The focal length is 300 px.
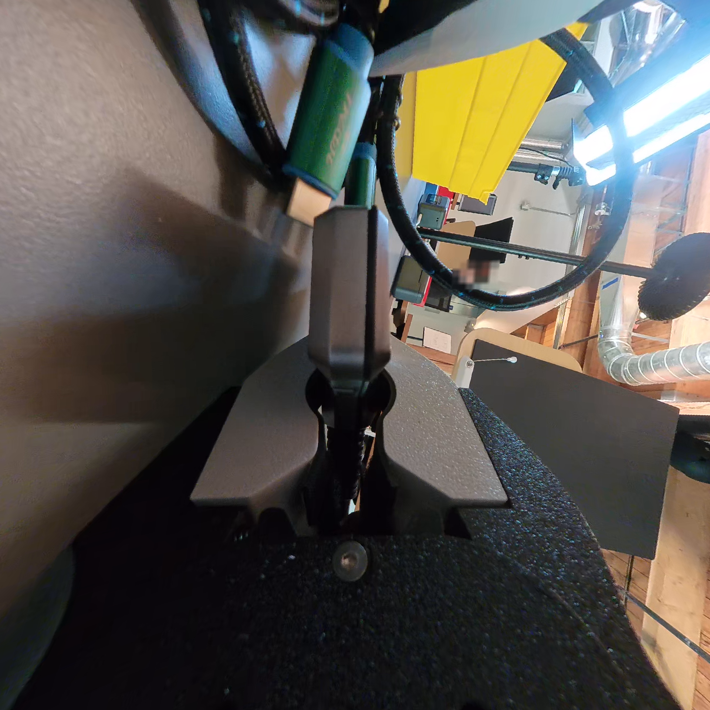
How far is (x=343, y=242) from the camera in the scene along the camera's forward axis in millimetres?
64

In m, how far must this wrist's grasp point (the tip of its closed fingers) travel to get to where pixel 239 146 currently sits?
0.088

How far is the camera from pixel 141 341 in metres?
0.060

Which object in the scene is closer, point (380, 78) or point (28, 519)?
point (28, 519)

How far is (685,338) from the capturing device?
8.730 ft

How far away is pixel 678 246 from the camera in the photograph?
1.416 meters

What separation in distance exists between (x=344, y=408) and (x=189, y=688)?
0.057 m

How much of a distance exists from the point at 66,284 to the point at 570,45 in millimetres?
176

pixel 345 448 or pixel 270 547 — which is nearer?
pixel 270 547

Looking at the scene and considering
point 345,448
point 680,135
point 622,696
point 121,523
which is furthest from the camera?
point 680,135

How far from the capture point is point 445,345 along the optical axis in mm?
3094

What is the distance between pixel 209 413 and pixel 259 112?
74 mm

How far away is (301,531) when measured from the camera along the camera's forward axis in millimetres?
79

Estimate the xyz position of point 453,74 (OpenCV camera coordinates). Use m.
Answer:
(0.077, -0.219, 0.232)

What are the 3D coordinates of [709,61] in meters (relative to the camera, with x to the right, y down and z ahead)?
(0.736, -0.611, 0.619)

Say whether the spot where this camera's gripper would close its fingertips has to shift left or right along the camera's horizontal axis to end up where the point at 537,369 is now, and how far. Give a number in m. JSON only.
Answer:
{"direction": "right", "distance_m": 0.321}

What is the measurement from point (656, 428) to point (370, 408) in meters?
0.734

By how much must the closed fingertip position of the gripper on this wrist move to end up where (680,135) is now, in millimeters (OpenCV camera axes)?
(664, -438, 462)

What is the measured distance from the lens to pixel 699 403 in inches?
85.46

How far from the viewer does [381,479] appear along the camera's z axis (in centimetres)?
7.8

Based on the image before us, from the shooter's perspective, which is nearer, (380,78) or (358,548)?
(358,548)

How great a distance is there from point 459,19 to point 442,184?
1.150ft

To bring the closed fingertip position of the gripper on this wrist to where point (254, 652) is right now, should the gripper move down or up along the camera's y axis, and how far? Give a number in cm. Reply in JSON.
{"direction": "down", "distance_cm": 4.9}

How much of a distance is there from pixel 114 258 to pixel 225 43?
0.139 feet

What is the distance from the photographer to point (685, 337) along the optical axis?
2661 mm

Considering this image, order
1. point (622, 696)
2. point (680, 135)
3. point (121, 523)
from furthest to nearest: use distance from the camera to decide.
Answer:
1. point (680, 135)
2. point (121, 523)
3. point (622, 696)

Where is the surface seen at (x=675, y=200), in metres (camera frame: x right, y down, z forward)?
(3.407, -1.640, 3.171)
